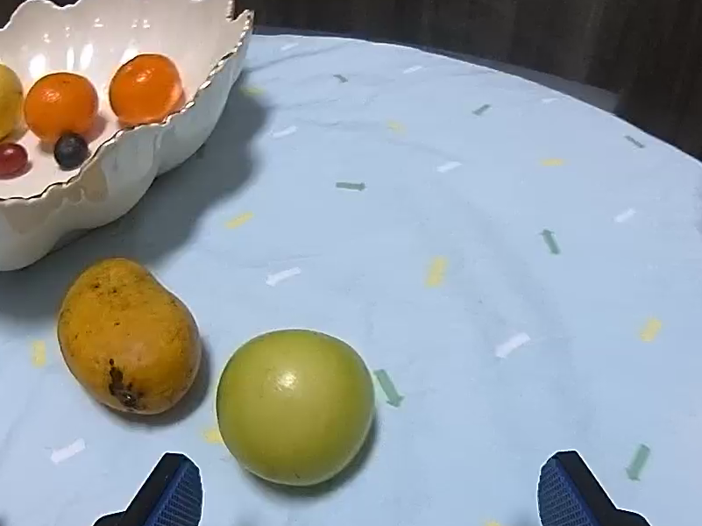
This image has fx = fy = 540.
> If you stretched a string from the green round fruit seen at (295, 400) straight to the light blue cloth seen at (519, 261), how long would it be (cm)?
13.1 centimeters
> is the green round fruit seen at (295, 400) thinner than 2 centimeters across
No.
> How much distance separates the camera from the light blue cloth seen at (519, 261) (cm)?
Estimated at 23.1 centimeters.
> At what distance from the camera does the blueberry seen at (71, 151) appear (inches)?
Estimated at 10.1 inches.
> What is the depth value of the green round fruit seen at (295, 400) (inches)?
It's about 5.6 inches away.
